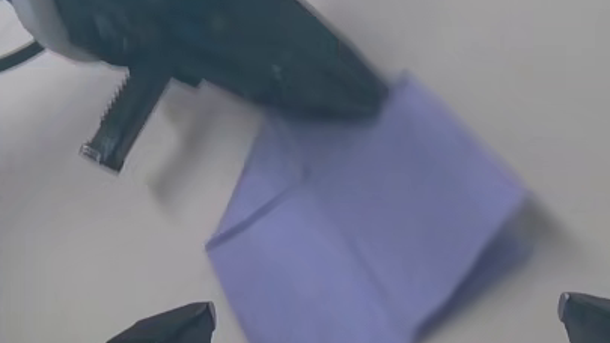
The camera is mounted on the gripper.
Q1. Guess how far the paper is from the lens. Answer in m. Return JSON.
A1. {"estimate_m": 0.161}

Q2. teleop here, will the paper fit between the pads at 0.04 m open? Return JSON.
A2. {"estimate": false}

